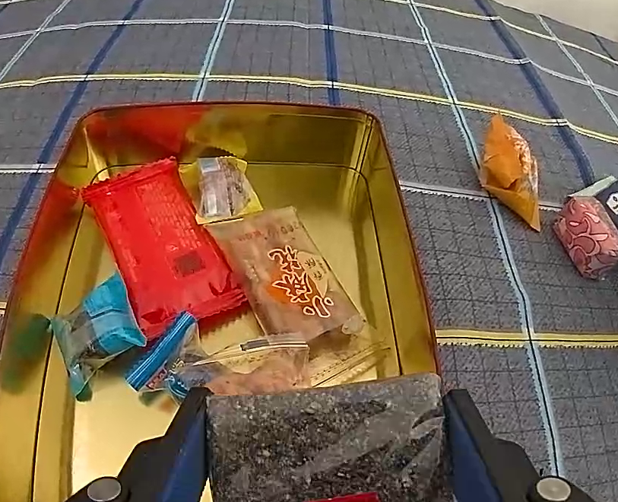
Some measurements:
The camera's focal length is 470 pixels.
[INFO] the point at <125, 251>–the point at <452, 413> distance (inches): 7.5
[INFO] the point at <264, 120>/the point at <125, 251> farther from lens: point at <264, 120>
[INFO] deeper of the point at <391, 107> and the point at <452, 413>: point at <391, 107>
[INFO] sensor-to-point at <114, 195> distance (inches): 9.9
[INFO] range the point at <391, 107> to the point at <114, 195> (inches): 8.6
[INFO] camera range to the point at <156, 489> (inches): 2.8
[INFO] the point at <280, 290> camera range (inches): 8.6
